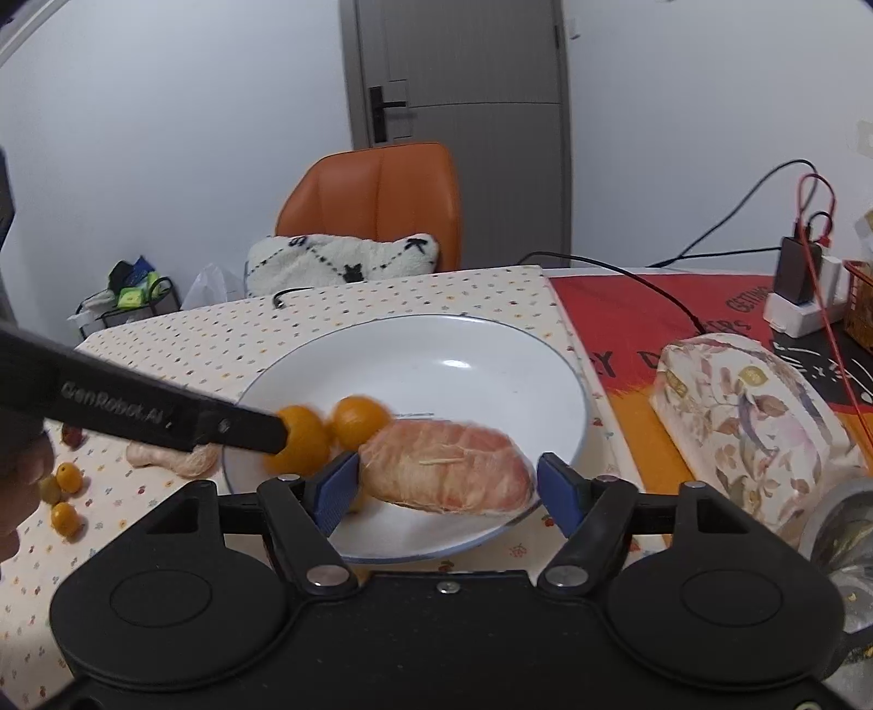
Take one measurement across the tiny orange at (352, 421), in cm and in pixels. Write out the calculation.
Actual size ≈ 3.0 cm
Edge pixels: (335, 436), (376, 401)
Size in the image = √((376 - 335)² + (436 - 401)²) = 54 px
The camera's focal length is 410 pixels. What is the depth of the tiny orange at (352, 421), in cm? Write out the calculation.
Depth = focal length × actual size / size in the image = 410 × 3.0 / 54 = 22.8 cm
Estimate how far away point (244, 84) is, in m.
1.25
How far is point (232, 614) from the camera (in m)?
0.04
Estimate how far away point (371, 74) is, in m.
1.30
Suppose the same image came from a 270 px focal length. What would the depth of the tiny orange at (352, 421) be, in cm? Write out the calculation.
Depth = focal length × actual size / size in the image = 270 × 3.0 / 54 = 15.0 cm
